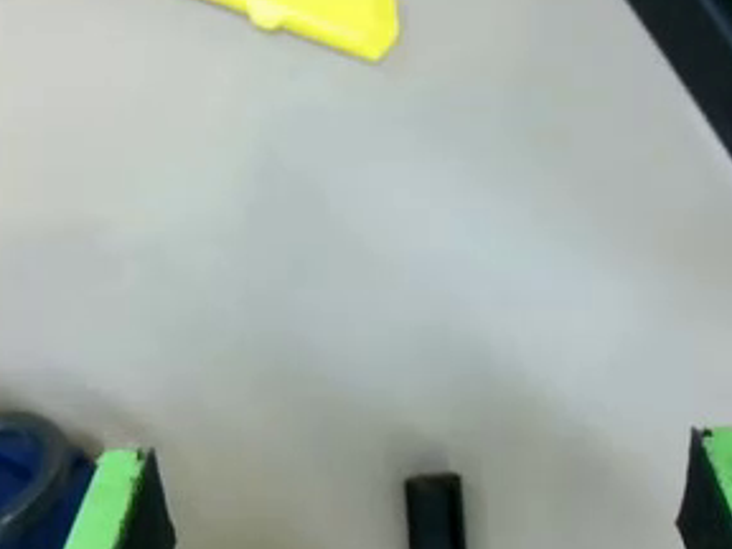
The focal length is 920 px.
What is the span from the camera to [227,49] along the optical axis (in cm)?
20.4

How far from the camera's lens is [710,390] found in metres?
0.219

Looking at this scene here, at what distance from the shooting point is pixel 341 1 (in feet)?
0.651

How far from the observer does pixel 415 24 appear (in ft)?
0.684

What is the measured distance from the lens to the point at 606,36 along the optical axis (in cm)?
21.5
